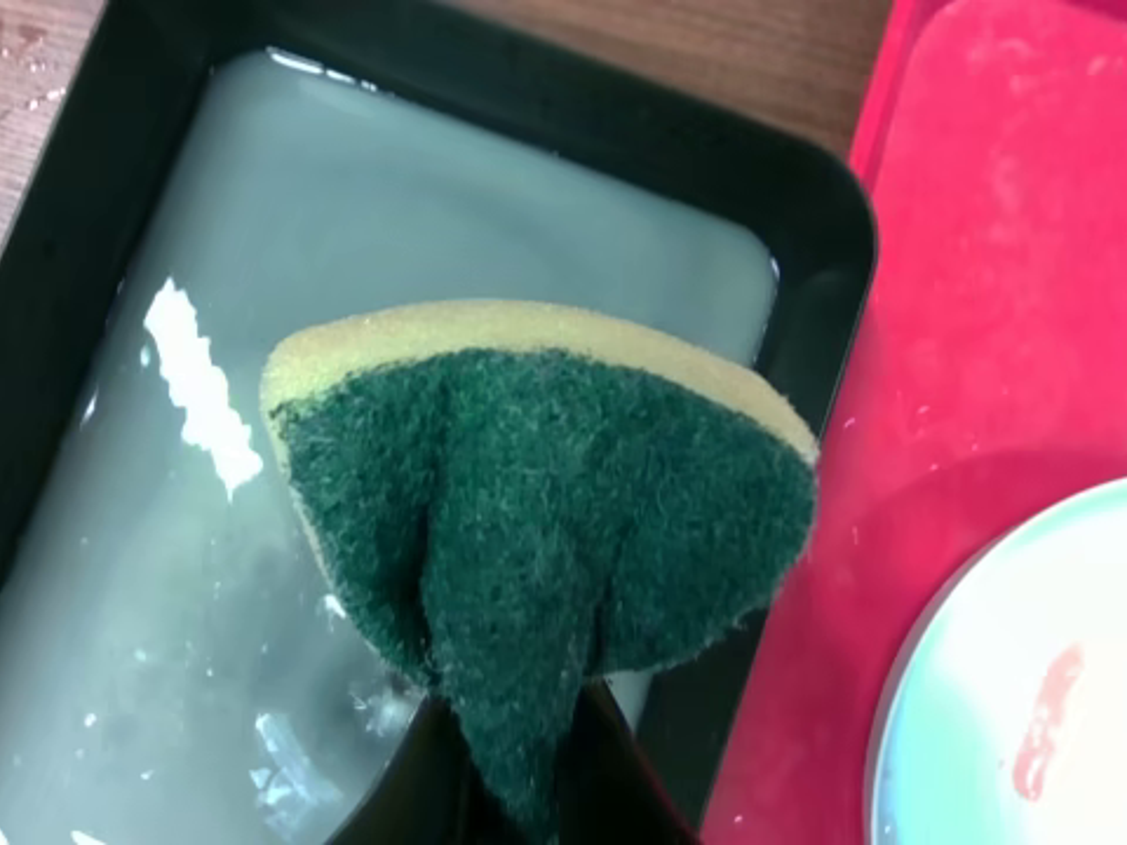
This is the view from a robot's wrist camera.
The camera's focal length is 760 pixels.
**Question:** Quick check: width of the sponge?
**Answer:** ~4 cm

**Question:** What is the distance between the camera and the sponge?
**Answer:** ~7 cm

